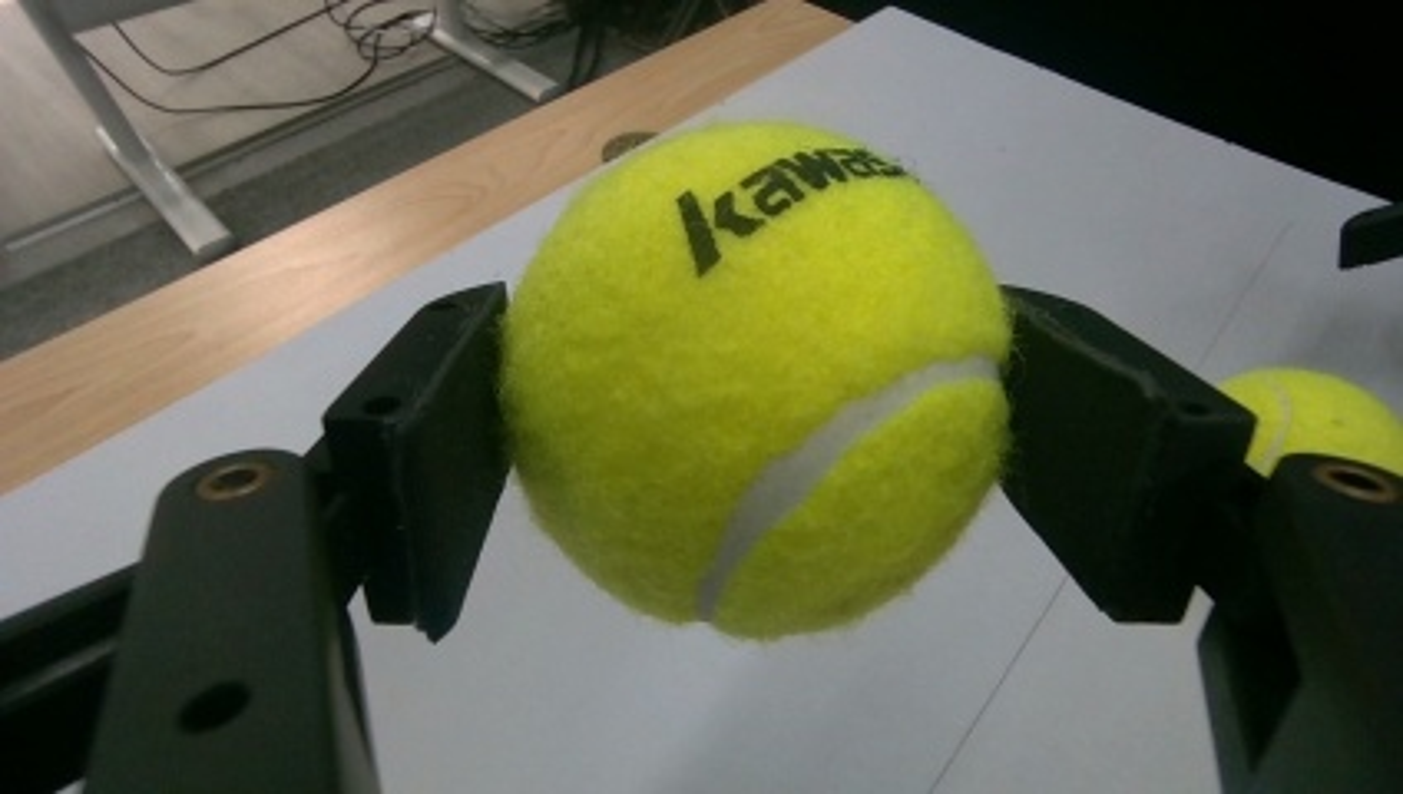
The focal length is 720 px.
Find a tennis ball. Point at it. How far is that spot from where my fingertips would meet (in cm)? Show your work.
Where the fingertips would meet: at (732, 366), depth ≈ 10.8 cm
Tennis ball: at (756, 322), depth ≈ 6.2 cm
Forward = object depth − fingertip depth = 6.2 − 10.8 = -4.6 cm
Right of the fingertips ≈ 0.0 cm
Down from the fingertips ≈ -0.2 cm
Distance = √(forward² + right² + down²) = √((-4.6)² + 0.0² + (-0.2)²) = 4.6 cm
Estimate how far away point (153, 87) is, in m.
1.690
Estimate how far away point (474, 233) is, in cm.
39.5
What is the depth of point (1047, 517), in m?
0.089
